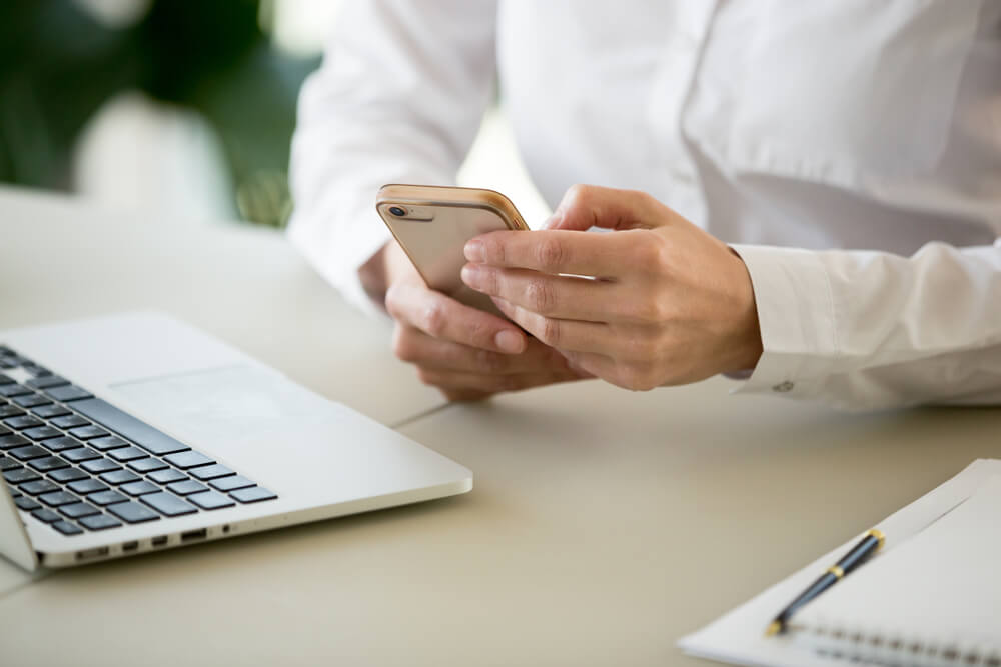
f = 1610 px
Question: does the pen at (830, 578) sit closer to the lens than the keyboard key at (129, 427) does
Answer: yes

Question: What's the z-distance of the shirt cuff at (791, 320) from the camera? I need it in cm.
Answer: 90.2 cm

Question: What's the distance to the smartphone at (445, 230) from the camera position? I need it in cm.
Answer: 86.8 cm

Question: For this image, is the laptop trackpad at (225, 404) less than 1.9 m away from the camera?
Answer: yes

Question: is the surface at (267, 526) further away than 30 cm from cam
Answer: yes

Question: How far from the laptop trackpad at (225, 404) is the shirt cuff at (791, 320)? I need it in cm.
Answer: 32.4 cm

